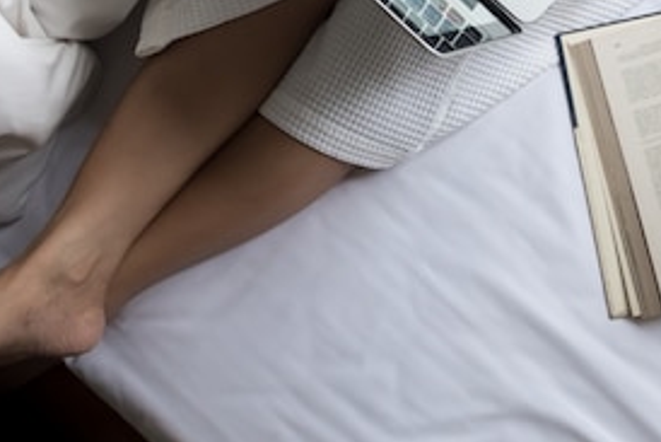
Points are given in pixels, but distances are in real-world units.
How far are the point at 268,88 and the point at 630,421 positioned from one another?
14.9 inches

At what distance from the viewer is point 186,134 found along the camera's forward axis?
3.31 feet

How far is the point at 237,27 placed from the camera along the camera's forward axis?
1.00 meters

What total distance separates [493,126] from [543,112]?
0.04 metres

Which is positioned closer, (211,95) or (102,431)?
(211,95)

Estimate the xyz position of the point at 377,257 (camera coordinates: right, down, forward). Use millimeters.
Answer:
(37, 28, 1040)

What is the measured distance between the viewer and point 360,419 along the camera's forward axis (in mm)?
1024

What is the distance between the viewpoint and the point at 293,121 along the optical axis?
1004 mm

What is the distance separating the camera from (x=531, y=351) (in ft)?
3.32

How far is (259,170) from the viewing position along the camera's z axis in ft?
3.33

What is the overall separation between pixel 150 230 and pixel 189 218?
0.03 m

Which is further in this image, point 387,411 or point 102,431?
point 102,431

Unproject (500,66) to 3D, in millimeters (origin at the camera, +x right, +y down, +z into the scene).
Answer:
(133, -121, 1019)

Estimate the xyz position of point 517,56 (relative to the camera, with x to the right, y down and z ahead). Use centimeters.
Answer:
(15, -13, 102)

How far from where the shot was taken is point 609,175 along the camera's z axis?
3.36ft

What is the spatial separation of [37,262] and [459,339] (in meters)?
0.32

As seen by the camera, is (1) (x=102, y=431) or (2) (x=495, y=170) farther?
(1) (x=102, y=431)

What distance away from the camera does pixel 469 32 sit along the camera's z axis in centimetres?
86

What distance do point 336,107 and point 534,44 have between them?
6.6 inches

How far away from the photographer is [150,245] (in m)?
1.03

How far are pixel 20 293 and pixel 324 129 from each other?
25 cm
